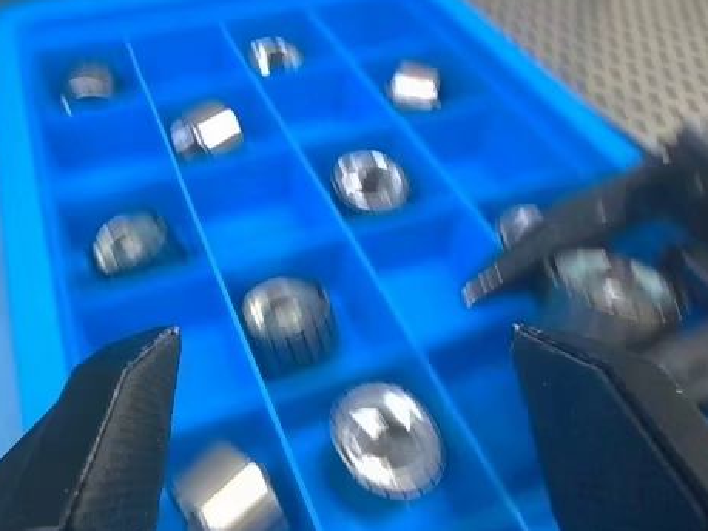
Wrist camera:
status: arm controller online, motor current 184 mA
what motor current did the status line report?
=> the motor current is 184 mA.
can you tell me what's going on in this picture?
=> a gripper is over a blue divided tray with shiny metal parts sitting in some of its compartments, and another dark gripper-like tool reaches in from the right.
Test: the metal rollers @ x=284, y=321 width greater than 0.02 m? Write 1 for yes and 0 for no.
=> 1
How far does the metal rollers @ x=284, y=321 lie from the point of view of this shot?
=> Somewhere near 0.213 m.
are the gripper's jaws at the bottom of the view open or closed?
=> open
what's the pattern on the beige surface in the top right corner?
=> a grid of small dark dots
